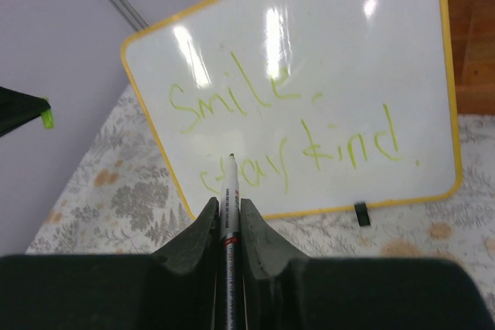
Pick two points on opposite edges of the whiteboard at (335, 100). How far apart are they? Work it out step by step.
True size ≈ 34.8 cm
Opposite edges: (148, 118), (454, 90)
Apparent size = √((454 - 148)² + (118 - 90)²) = 307 px
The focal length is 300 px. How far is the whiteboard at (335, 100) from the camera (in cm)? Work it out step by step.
Distance = focal length × true size / apparent size = 300 × 34.8 / 307 = 34.0 cm
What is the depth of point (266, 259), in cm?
7.5
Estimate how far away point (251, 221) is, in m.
0.109
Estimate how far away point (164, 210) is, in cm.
54.3
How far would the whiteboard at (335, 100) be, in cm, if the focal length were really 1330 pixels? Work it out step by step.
Distance = focal length × true size / apparent size = 1330 × 34.8 / 307 = 150.8 cm
